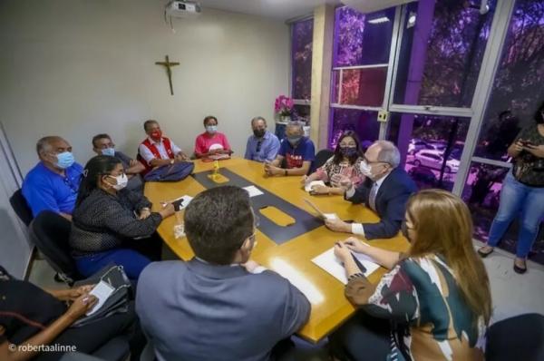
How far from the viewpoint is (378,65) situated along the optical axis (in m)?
3.14

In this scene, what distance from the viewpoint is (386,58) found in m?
3.07

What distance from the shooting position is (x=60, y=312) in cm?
103

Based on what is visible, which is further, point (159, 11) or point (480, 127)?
point (159, 11)

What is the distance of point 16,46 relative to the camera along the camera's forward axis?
2467 mm

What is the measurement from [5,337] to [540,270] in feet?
11.4

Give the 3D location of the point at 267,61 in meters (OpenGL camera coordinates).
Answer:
(-0.07, 2.08, -4.16)

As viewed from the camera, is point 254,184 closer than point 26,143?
Yes

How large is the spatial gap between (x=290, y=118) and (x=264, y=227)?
3.23 metres

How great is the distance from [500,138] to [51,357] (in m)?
3.51

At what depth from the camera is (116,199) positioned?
1527mm

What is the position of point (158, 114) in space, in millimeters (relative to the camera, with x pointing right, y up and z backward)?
(-1630, 942, -3416)

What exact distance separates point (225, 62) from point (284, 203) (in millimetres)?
2976

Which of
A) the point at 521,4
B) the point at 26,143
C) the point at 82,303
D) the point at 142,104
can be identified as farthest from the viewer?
the point at 142,104

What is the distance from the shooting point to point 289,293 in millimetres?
780

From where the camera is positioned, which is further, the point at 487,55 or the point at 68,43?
the point at 68,43

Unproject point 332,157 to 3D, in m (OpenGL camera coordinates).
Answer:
(0.60, 0.23, -2.38)

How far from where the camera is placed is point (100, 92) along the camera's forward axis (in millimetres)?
2975

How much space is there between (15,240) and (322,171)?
2.82 metres

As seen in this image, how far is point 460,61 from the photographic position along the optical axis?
8.21ft

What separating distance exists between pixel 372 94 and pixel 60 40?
12.6 feet

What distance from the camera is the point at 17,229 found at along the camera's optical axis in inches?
86.4

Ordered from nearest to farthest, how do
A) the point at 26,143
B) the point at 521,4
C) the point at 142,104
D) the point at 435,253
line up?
the point at 435,253
the point at 521,4
the point at 26,143
the point at 142,104
